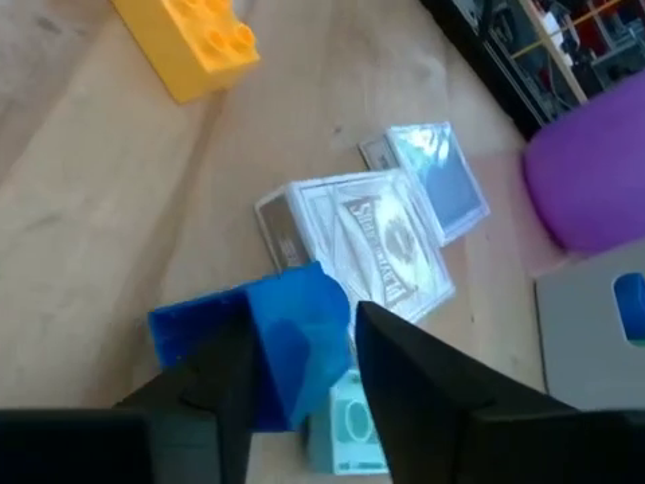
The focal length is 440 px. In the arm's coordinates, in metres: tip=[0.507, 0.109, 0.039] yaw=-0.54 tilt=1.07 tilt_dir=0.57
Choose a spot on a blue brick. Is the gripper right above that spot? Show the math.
Blue brick: pixel (284, 344)
Where the gripper would land: (307, 317)
Error right in the picture ≈ -0.013 m
Error up in the picture ≈ -0.011 m
Picture right, in the arm's axes = (cos(yaw), sin(yaw)) = (cos(-0.54), sin(-0.54)) = (0.858, -0.514)
Picture up, in the arm's axes = (-sin(yaw), cos(yaw)) = (0.514, 0.858)
Move = error right × picture right + error up × picture up = -0.013 × (0.858, -0.514) + (-0.011) × (0.514, 0.858) = (-0.017, -0.003) m
Goal = tip + move = (0.507, 0.109) + (-0.017, -0.003) = (0.490, 0.106) m
Distance to move = √((-0.017)² + (-0.003)²) = 0.017 m
Lined up (within 0.02 m)? 0.017 < 0.02, so yes
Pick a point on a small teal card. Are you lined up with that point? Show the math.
Small teal card: pixel (350, 424)
Where the gripper would land: (307, 317)
Error right in the picture ≈ 0.041 m
Error up in the picture ≈ -0.018 m
Picture right, in the arm's axes = (cos(yaw), sin(yaw)) = (cos(-0.54), sin(-0.54)) = (0.858, -0.514)
Picture up, in the arm's axes = (-sin(yaw), cos(yaw)) = (0.514, 0.858)
Move = error right × picture right + error up × picture up = 0.041 × (0.858, -0.514) + (-0.018) × (0.514, 0.858) = (0.026, -0.037) m
Goal = tip + move = (0.507, 0.109) + (0.026, -0.037) = (0.533, 0.072) m
Distance to move = √(0.026² + (-0.037)²) = 0.045 m
Lined up (within 0.02 m)? 0.045 ≥ 0.02, so no
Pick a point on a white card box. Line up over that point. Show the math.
White card box: pixel (370, 249)
Where the gripper would land: (307, 317)
Error right in the picture ≈ 0.047 m
Error up in the picture ≈ 0.044 m
Picture right, in the arm's axes = (cos(yaw), sin(yaw)) = (cos(-0.54), sin(-0.54)) = (0.858, -0.514)
Picture up, in the arm's axes = (-sin(yaw), cos(yaw)) = (0.514, 0.858)
Move = error right × picture right + error up × picture up = 0.047 × (0.858, -0.514) + 0.044 × (0.514, 0.858) = (0.063, 0.014) m
Goal = tip + move = (0.507, 0.109) + (0.063, 0.014) = (0.570, 0.123) m
Distance to move = √(0.063² + 0.014²) = 0.065 m
Lined up to begin with (within 0.02 m)? 0.065 ≥ 0.02, so no
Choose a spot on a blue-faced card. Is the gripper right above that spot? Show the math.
Blue-faced card: pixel (440, 172)
Where the gripper would land: (307, 317)
Error right in the picture ≈ 0.118 m
Error up in the picture ≈ 0.117 m
Picture right, in the arm's axes = (cos(yaw), sin(yaw)) = (cos(-0.54), sin(-0.54)) = (0.858, -0.514)
Picture up, in the arm's axes = (-sin(yaw), cos(yaw)) = (0.514, 0.858)
Move = error right × picture right + error up × picture up = 0.118 × (0.858, -0.514) + 0.117 × (0.514, 0.858) = (0.161, 0.040) m
Goal = tip + move = (0.507, 0.109) + (0.161, 0.040) = (0.668, 0.149) m
Distance to move = √(0.161² + 0.040²) = 0.166 m
Lined up (within 0.02 m)? 0.166 ≥ 0.02, so no
